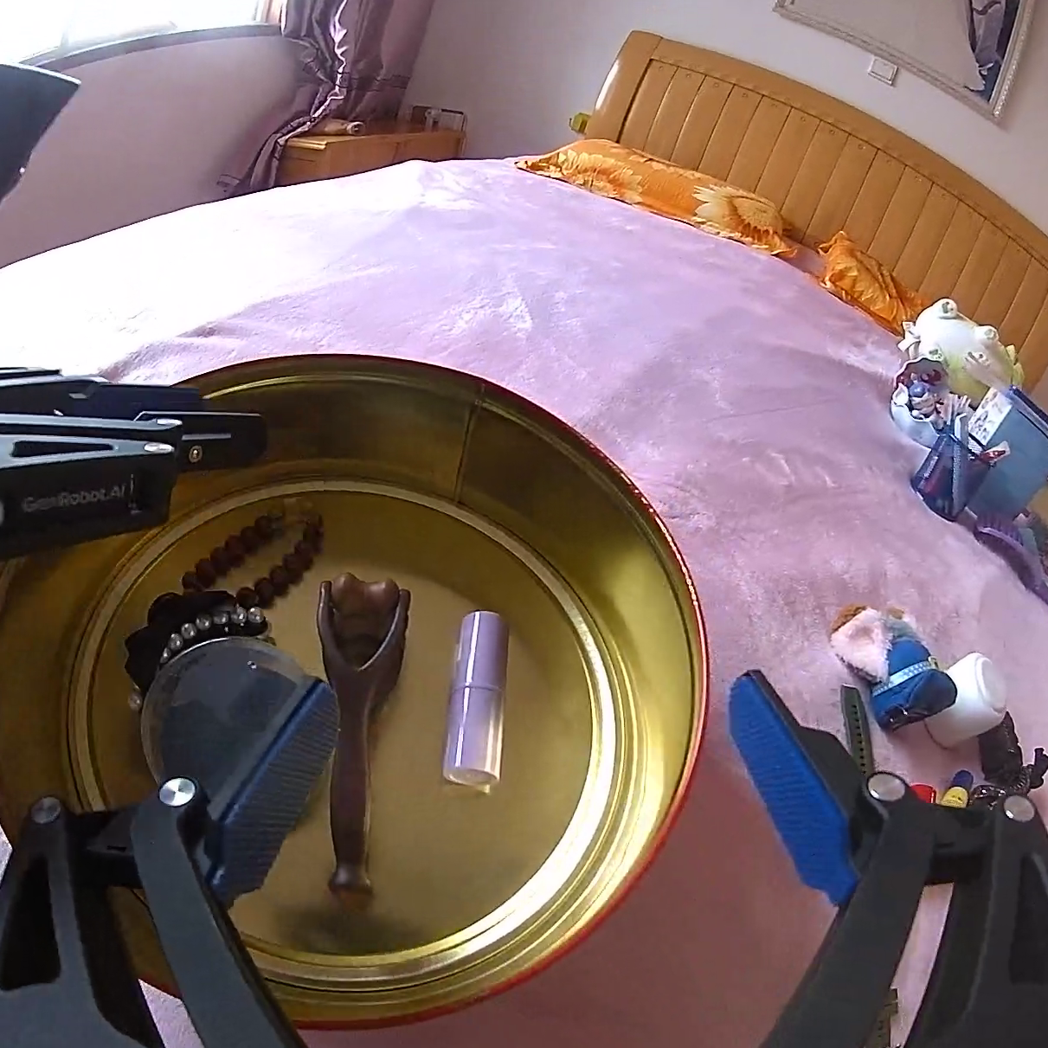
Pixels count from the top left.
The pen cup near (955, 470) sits 49 cm from the camera.
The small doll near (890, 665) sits 27 cm from the camera.
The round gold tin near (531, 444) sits 25 cm from the camera.
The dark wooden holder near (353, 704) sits 18 cm from the camera.
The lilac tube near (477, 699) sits 21 cm from the camera.
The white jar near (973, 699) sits 26 cm from the camera.
